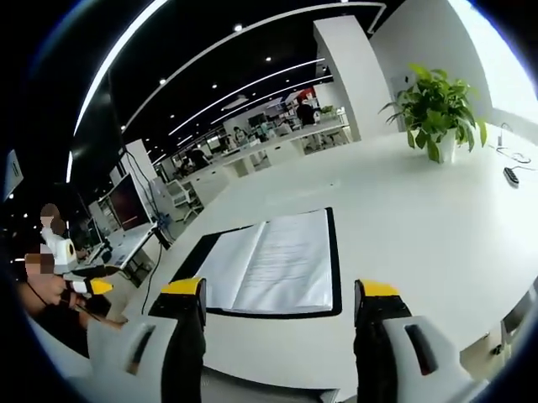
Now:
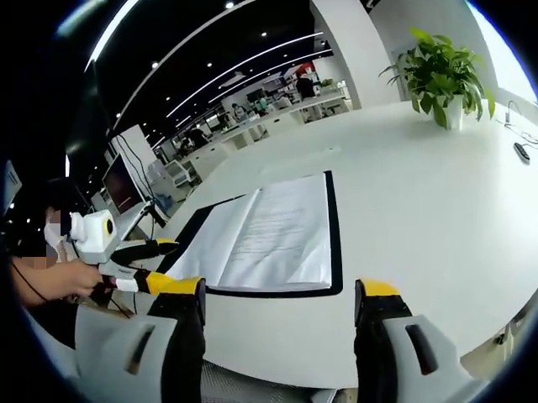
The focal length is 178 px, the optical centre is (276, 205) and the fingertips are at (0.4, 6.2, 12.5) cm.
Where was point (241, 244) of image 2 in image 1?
[252, 273]
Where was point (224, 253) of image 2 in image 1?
[236, 280]
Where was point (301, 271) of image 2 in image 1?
[308, 296]
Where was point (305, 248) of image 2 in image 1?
[311, 278]
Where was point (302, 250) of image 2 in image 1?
[308, 279]
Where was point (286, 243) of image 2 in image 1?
[293, 273]
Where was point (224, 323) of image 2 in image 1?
[240, 340]
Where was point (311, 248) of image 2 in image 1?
[316, 278]
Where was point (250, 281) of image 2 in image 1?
[263, 305]
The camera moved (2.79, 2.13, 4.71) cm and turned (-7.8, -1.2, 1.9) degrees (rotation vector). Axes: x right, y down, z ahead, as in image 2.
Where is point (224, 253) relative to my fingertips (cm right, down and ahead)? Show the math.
In image 1: (236, 280)
Lens distortion: small
Corrected for the turn = (236, 280) rotated by (7.8, 1.2, -1.9) degrees = (244, 254)
Disparity in x = 244 − 224 = 20 px
Pixels from centre = 244 − 276 = -32 px
Depth = (focal length × move right − pixels from centre × move ahead) ÷ disparity = (178 × 2.79 − (-32) × 4.71) ÷ 20 = (496.62 − (-150.72)) ÷ 20 = 647.34 ÷ 20 = 32.4 cm
Right of the camera ≈ -9.9 cm
Down from the camera ≈ 9.4 cm
Offset = (right, down, depth) − fingertips = (-9.9, 9.4, 32.4) − (0.4, 6.2, 12.5) = (-10.3, 3.2, 19.9) cm
Between the fingers? no
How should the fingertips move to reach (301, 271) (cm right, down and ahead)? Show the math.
In image 1: (308, 296)
Lens distortion: too large to triangulate
Depth by eye ≈ 22.5 cm
Right of the camera ≈ 3.4 cm
Down from the camera ≈ 8.8 cm
Offset = (right, down, depth) − fingertips = (3.4, 8.8, 22.5) − (0.4, 6.2, 12.5) = (3.0, 2.6, 10.0) cm
Between the fingers? no
